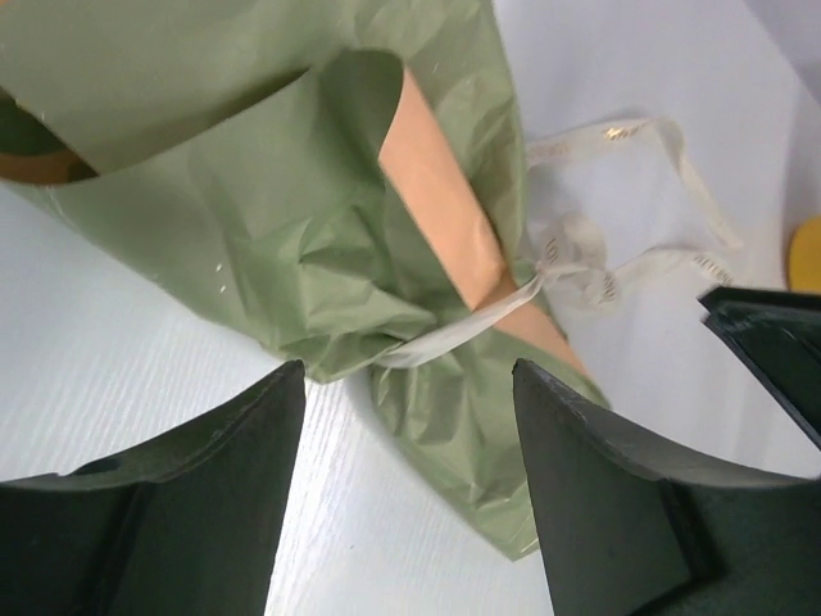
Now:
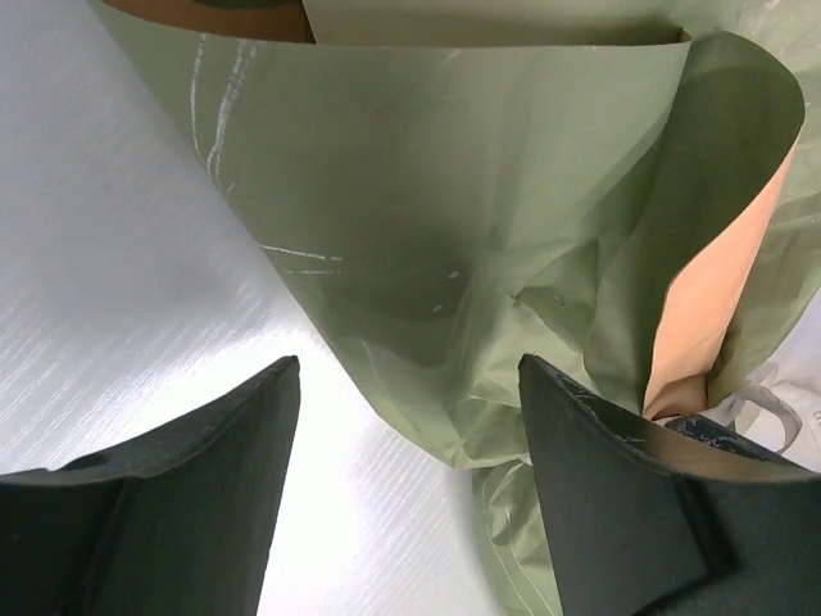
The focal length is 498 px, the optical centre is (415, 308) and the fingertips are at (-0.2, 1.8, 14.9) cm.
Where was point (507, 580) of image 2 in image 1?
[421, 464]
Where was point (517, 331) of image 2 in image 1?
[317, 283]
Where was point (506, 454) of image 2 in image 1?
[355, 364]
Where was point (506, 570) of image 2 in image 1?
[414, 455]
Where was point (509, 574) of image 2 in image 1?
[417, 456]
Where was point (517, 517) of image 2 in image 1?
[402, 412]
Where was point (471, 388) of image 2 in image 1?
[304, 330]
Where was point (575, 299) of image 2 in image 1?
[354, 248]
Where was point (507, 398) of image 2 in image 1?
[343, 329]
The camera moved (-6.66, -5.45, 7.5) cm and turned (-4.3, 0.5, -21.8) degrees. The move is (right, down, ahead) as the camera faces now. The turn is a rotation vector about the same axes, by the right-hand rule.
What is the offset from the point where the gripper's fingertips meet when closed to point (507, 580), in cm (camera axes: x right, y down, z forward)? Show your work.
Same point in image 1: (421, 464)
Lens distortion: small
Without the rotation = (421, 464) rotated by (4.3, -0.5, 21.8) degrees = (366, 415)
Parallax in y = 415 - 580 = -165 px
Pixels from centre = 415 - 308 = 107 px
Depth = (focal length × move down - pixels from centre × move ahead) / parallax = (498 × (-5.45) - 107 × 7.5) / (-165) = (-2714.1 - 802.5) / (-165) = -3516.6 / (-165) = 21.3 cm
Right of the camera ≈ 4.0 cm
Down from the camera ≈ 11.8 cm
From the fingertips = (right, down, depth) - fingertips = (4.0, 11.8, 21.3) - (-0.2, 1.8, 14.9) = (4.2, 10.0, 6.4) cm
Would closing now pinch that exact spot? no
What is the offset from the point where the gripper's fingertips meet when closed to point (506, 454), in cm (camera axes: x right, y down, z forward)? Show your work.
Same point in image 1: (355, 364)
Lens distortion: small
Without the rotation = (355, 364) rotated by (4.3, -0.5, 21.8) degrees = (341, 300)
Parallax in x = 341 - 506 = -165 px
Pixels from centre = 341 - 415 = -74 px
Depth = (focal length × move right - pixels from centre × move ahead) / parallax = (498 × (-6.66) - (-74) × 7.5) / (-165) = (-3316.68 - (-555)) / (-165) = -2761.68 / (-165) = 16.7 cm
Right of the camera = (x - centre x) × depth / focal length = (506 - 415) × 16.7 / 498 = 3.1 cm
Down from the camera = (y - centre y) × depth / focal length = (454 - 308) × 16.7 / 498 = 4.9 cm
From the fingertips = (right, down, depth) - fingertips = (3.1, 4.9, 16.7) - (-0.2, 1.8, 14.9) = (3.3, 3.1, 1.8) cm
Would closing now pinch that exact spot? no
